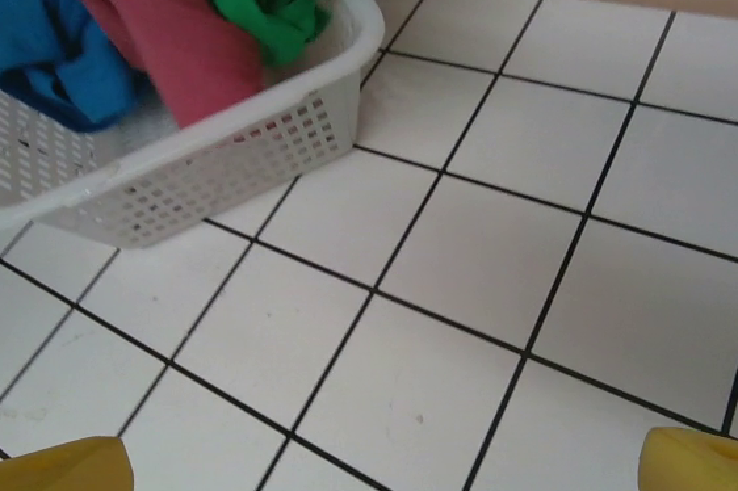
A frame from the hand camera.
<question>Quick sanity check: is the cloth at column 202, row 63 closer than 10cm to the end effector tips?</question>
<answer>Nope.</answer>
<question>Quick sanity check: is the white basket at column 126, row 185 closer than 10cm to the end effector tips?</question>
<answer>Nope.</answer>
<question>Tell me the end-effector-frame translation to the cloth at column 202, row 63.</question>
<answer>Left 10.2cm, then up 4.5cm, then forward 26.0cm.</answer>
